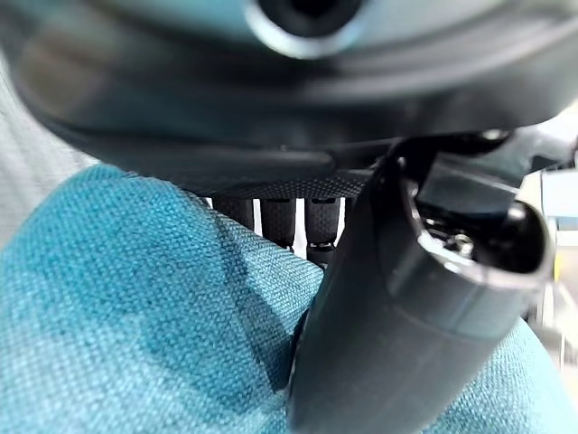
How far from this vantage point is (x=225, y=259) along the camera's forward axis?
80mm

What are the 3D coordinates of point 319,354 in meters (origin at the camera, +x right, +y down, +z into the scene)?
(0.005, 0.034, 0.072)

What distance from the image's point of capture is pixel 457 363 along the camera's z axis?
2.41 inches

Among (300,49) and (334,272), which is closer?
(300,49)

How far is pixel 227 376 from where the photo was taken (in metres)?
0.075

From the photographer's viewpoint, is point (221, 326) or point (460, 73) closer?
point (460, 73)

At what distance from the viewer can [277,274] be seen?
0.278 feet

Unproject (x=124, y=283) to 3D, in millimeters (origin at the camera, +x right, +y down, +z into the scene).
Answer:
(-49, 15, 75)

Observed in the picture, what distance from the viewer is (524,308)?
5.7 centimetres

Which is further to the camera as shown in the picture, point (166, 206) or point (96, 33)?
point (166, 206)

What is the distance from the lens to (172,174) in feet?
0.230

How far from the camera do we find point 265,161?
0.063m

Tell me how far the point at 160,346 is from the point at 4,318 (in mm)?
39

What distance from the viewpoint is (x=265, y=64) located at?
49 millimetres

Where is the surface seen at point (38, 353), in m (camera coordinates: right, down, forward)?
(-0.063, 0.030, 0.064)

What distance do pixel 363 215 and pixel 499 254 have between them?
31 millimetres

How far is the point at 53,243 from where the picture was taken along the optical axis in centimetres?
8.0

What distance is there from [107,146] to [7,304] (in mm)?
52

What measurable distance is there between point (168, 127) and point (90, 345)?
0.056 m

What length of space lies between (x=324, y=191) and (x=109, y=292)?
6.5 centimetres

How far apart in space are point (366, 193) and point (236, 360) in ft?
0.189
